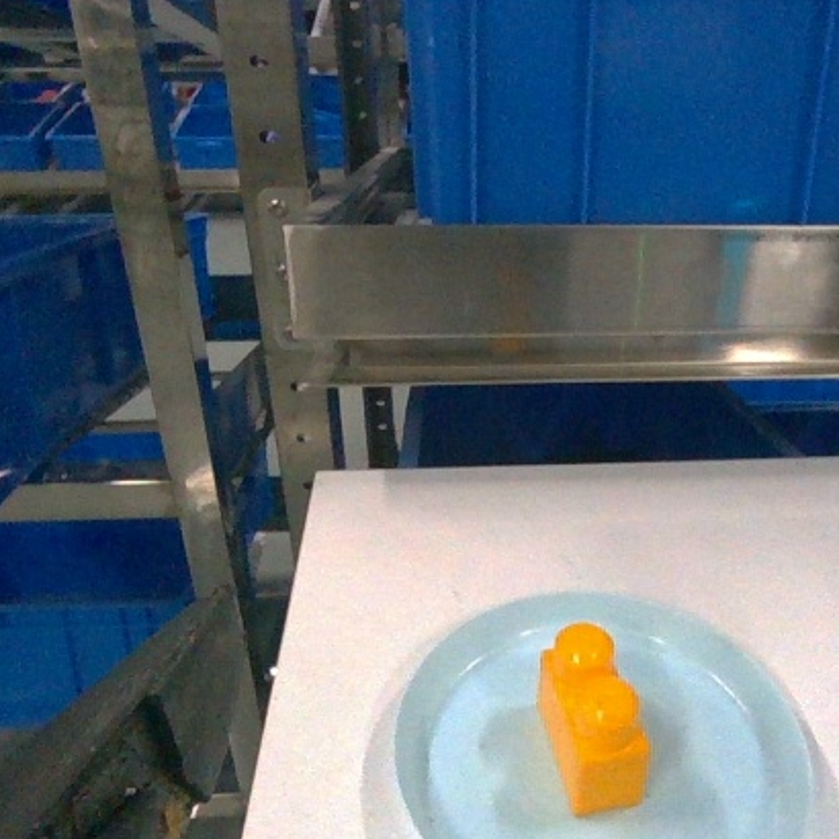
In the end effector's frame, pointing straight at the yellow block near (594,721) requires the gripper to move down.
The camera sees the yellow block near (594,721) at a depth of 32.7 centimetres.
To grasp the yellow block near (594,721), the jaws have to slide right.
